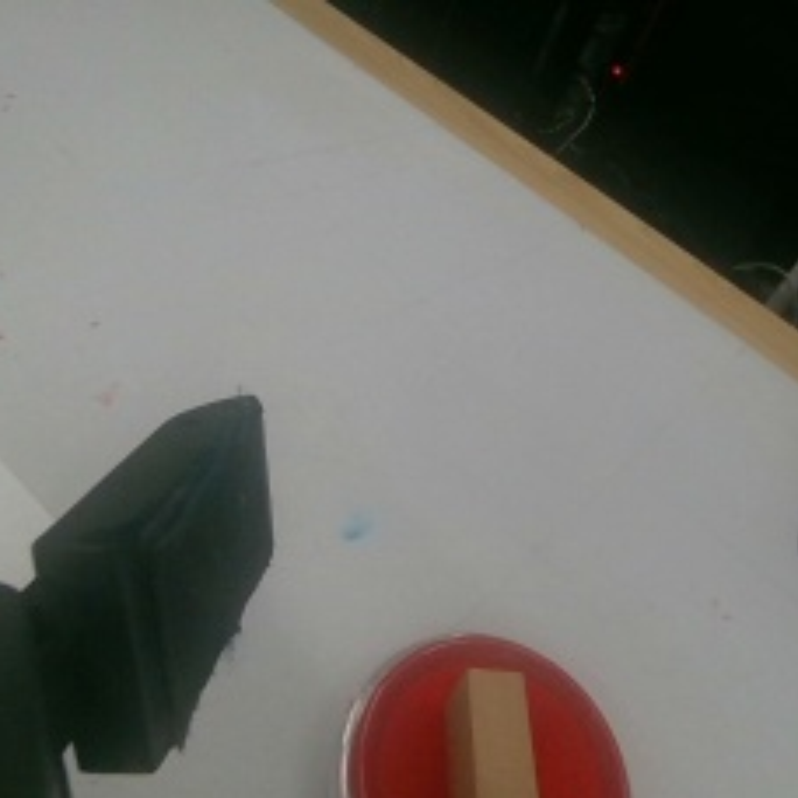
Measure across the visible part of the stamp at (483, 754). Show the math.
Physical span ≈ 2.1 cm
Endpoints: (449, 754), (533, 754)
Span in pixels = 533 − 449 = 84 px
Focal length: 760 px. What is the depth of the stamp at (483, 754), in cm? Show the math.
Depth = focal length × physical span / span in pixels = 760 × 2.1 / 84 = 19.0 cm
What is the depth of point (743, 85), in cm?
154.6
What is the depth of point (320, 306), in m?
0.325
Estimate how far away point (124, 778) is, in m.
0.181
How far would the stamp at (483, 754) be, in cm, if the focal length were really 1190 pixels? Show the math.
Depth = focal length × physical span / span in pixels = 1190 × 2.1 / 84 = 29.8 cm
